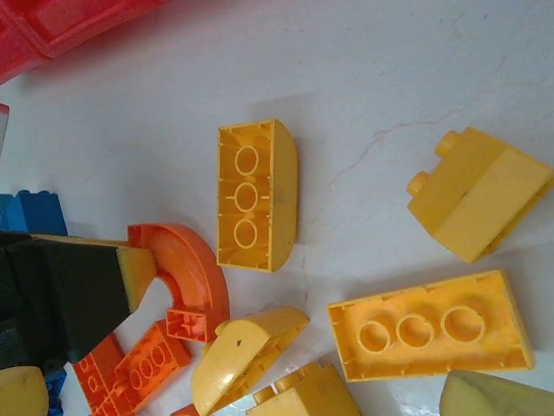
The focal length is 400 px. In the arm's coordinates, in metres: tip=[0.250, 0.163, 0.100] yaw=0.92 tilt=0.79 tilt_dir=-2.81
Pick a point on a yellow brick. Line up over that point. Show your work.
Yellow brick: pixel (458, 323)
Spot straight below the gripper: (372, 323)
Offset right in the picture ≈ 0.028 m
Offset up in the picture ≈ 0.004 m
Picture right, in the arm's axes = (cos(yaw), sin(yaw)) = (cos(0.92), sin(0.92)) = (0.606, 0.796)
Picture up, in the arm's axes = (-sin(yaw), cos(yaw)) = (-0.796, 0.606)
Move = offset right * picture right + offset up * picture up = 0.028 * (0.606, 0.796) + 0.004 * (-0.796, 0.606) = (0.014, 0.025) m
Goal = tip + move = (0.250, 0.163) + (0.014, 0.025) = (0.264, 0.188) m
Length of the move = sqrt(0.014^2 + 0.025^2) = 0.029 m
Lined up to begin with (within 0.02 m)? 0.029 >= 0.02, so no
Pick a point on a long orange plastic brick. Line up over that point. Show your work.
Long orange plastic brick: pixel (160, 356)
Spot straight below the gripper: (372, 323)
Offset right in the picture ≈ -0.135 m
Offset up in the picture ≈ -0.045 m
Picture right, in the arm's axes = (cos(yaw), sin(yaw)) = (cos(0.92), sin(0.92)) = (0.606, 0.796)
Picture up, in the arm's axes = (-sin(yaw), cos(yaw)) = (-0.796, 0.606)
Move = offset right * picture right + offset up * picture up = -0.135 * (0.606, 0.796) + (-0.045) * (-0.796, 0.606) = (-0.046, -0.135) m
Goal = tip + move = (0.250, 0.163) + (-0.046, -0.135) = (0.204, 0.028) m
Length of the move = sqrt((-0.046)^2 + (-0.135)^2) = 0.143 m
Lined up to begin with (within 0.02 m)? 0.143 >= 0.02, so no
